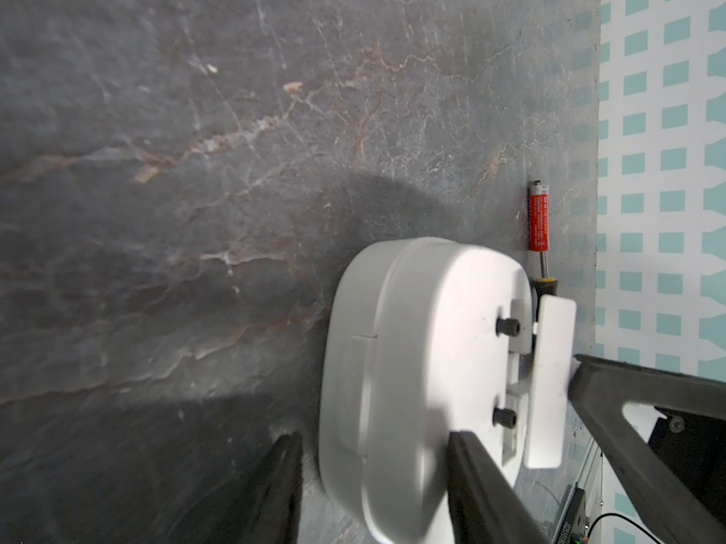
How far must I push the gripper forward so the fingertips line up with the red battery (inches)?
7.8 inches.
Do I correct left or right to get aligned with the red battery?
Right.
